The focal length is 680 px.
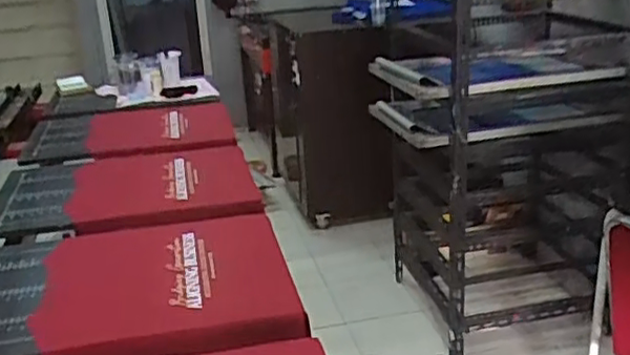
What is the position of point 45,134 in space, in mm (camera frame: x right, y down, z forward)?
(-928, -146, 2323)

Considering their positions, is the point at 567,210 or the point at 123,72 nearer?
the point at 567,210

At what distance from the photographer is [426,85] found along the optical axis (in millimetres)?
2186

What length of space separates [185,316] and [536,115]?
4.979ft

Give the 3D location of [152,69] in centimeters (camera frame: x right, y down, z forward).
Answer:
(-66.6, -44.1, 277.6)

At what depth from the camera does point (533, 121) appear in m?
2.26

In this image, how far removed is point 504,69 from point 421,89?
26.9 centimetres

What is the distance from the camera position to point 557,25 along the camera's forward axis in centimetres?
233.4

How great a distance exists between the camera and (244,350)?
101.7 cm

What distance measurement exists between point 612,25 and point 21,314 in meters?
1.92

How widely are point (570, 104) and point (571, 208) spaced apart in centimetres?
39.7

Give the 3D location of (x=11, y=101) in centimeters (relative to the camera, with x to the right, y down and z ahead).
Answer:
(-114.7, -28.7, 254.5)

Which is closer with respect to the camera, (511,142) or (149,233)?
(149,233)

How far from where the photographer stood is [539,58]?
2160mm

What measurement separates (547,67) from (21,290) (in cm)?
167.0

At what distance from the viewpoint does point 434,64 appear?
2340mm

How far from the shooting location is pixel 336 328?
2608 millimetres

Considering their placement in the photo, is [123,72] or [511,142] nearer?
[511,142]

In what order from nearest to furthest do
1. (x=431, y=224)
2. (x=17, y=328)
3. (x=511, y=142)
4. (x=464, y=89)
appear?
(x=17, y=328) < (x=464, y=89) < (x=511, y=142) < (x=431, y=224)

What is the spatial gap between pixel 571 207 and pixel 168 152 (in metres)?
1.44

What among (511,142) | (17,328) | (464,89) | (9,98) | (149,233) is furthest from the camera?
(9,98)

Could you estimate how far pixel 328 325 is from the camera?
261.9cm

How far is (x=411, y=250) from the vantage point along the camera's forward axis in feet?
9.57
